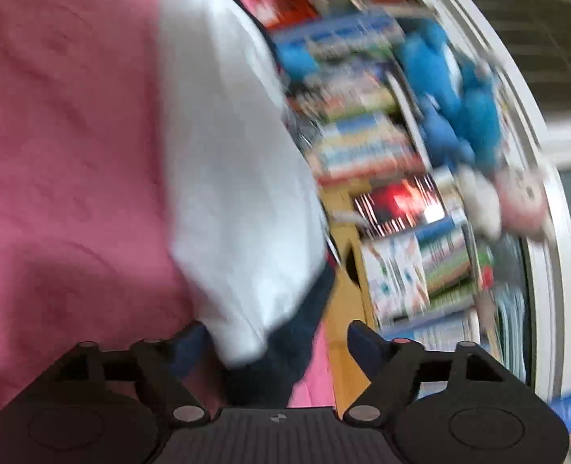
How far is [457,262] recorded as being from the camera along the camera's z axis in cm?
48.3

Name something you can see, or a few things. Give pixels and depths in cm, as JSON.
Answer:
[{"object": "blanket", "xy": [51, 139], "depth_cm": 9.7}, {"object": "pink plush toy", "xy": [519, 203], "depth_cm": 45.7}]

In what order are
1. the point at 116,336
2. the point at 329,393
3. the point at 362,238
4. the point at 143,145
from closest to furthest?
1. the point at 116,336
2. the point at 143,145
3. the point at 329,393
4. the point at 362,238

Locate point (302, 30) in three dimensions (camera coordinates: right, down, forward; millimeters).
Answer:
(37, -410, 512)

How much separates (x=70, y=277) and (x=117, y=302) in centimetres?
2.8

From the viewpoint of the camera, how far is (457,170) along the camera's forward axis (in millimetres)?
497

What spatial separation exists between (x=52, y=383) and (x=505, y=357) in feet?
2.13

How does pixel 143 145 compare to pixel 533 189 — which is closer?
pixel 143 145

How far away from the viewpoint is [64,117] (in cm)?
10.4

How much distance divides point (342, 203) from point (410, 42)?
0.37m

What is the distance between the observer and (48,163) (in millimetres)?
95

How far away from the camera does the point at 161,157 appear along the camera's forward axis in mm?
175

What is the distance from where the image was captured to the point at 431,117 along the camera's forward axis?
0.49 m

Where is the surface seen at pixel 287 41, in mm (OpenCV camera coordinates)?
(7, -385, 521)

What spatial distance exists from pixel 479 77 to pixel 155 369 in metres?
0.64

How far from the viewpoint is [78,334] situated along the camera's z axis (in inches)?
3.71

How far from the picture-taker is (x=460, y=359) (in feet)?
0.24
